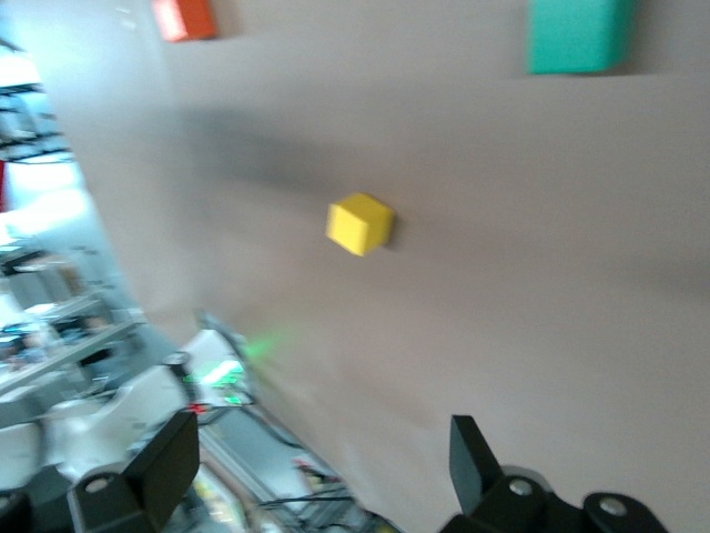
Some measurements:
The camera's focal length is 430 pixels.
With left and right reversed by mistake, which of the green block at column 578, row 36 or the yellow cube at column 361, row 221 would be picked as 'the one on the left'?

The green block

Which has fewer pixel columns between it and the image's right edge: the green block at column 578, row 36 or the yellow cube at column 361, row 221?

The green block

Of the yellow cube at column 361, row 221 and the green block at column 578, row 36, is the green block at column 578, row 36 the one that isn't nearer the camera?

No

